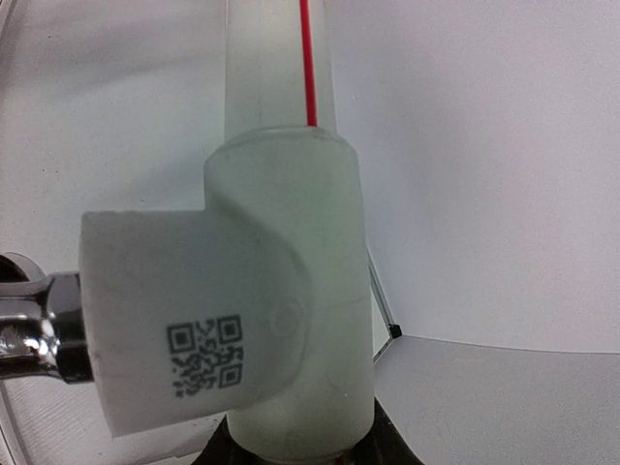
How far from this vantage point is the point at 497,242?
49.1cm

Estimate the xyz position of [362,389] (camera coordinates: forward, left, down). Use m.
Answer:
(0.067, -0.013, 0.034)

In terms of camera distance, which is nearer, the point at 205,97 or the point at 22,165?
the point at 22,165

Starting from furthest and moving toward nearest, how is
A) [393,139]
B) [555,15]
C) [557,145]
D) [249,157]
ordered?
[393,139] → [557,145] → [555,15] → [249,157]

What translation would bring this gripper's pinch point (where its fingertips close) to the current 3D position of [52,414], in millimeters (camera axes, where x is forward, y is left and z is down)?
(200, 317, 177)

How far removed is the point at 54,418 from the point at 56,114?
38.8cm

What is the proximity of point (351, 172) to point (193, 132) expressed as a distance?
1.452ft

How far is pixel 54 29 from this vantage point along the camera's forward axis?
0.317 meters

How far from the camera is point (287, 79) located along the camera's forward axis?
0.256 feet

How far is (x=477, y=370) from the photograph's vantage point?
1.774 ft

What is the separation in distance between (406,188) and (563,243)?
291 mm

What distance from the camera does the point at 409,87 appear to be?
48.3 centimetres

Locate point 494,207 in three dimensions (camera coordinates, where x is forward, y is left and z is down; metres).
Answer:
(0.470, -0.304, -0.040)

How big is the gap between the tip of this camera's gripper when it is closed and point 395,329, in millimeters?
708

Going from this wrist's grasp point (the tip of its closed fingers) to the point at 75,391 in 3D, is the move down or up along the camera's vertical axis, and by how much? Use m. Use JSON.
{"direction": "down", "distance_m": 0.149}

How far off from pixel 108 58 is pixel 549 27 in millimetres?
602

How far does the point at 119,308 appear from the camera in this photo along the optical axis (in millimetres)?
42

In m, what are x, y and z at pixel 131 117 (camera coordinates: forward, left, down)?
(0.397, 0.235, -0.158)

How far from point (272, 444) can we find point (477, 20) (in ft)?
1.689

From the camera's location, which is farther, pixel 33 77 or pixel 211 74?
pixel 211 74

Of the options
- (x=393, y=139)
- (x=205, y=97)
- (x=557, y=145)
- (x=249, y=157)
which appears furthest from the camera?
(x=393, y=139)

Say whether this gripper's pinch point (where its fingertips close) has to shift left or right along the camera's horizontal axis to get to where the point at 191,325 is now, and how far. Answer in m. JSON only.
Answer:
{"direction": "left", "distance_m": 0.019}

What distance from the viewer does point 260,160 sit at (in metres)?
0.063

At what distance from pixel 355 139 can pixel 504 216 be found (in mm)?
302

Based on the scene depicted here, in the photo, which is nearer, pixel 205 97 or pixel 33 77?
pixel 33 77

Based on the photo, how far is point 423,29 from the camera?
41.7 cm

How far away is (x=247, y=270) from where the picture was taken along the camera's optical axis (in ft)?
0.180
